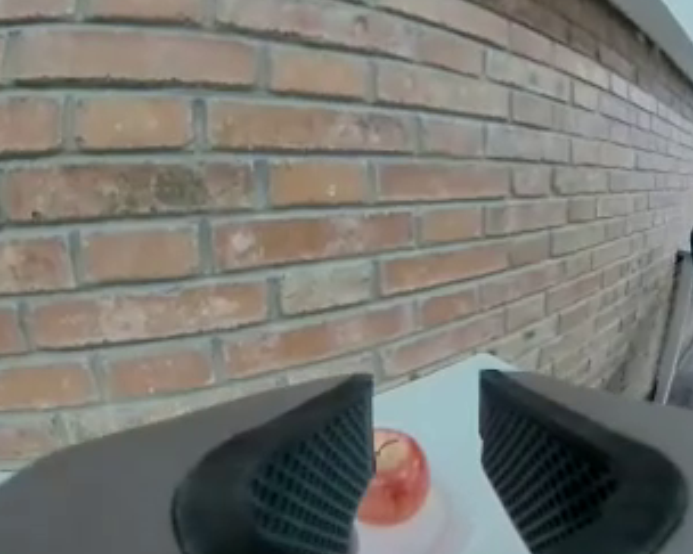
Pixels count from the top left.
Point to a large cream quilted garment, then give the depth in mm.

This photo doesn't show any large cream quilted garment.

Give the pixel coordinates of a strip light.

I can't tell, because I don't see any strip light.

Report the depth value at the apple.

~254 mm

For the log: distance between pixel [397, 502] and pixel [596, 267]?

~675 mm

